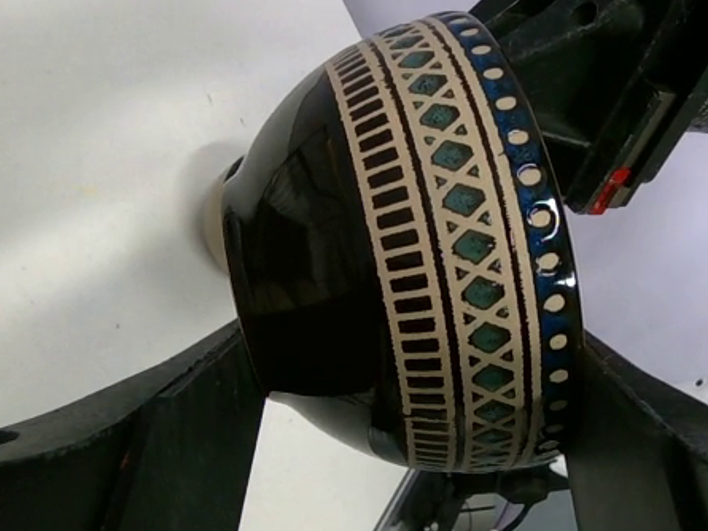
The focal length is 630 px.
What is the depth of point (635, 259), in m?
0.813
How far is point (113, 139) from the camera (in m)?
0.449
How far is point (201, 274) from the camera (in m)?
0.483
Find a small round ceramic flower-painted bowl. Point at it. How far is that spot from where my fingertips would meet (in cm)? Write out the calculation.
Where the fingertips would meet: pixel (413, 330), depth: about 14.9 cm
Small round ceramic flower-painted bowl: pixel (400, 251), depth: about 10.6 cm
Forward = object depth - fingertip depth = 10.6 - 14.9 = -4.3 cm
Right of the fingertips: about -0.1 cm
Down from the fingertips: about -1.8 cm
Straight-line distance = sqrt(forward^2 + right^2 + down^2) = sqrt((-4.3)^2 + (-0.1)^2 + (-1.8)^2) = 4.7 cm
